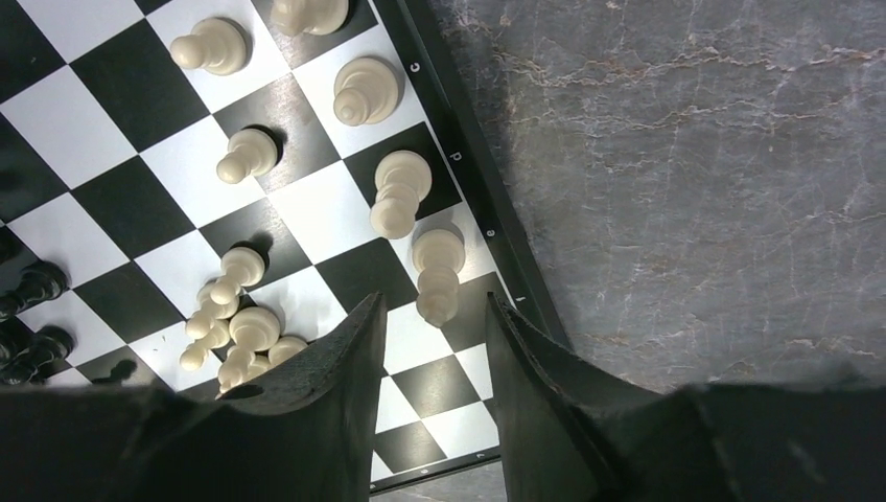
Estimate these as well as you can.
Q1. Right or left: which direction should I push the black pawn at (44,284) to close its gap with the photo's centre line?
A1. Right.

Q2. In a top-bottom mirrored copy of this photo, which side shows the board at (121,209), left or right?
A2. Left.

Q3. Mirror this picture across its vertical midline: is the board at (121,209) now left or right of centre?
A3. Right.

